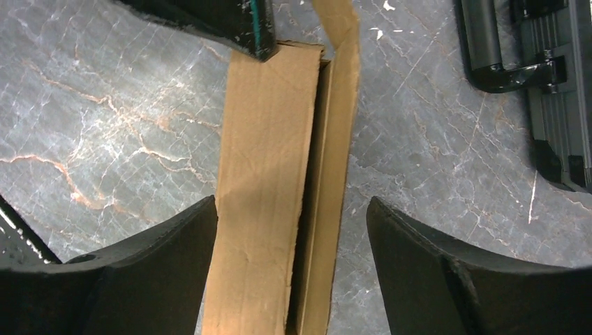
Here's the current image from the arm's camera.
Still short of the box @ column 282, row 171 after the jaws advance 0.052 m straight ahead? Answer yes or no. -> no
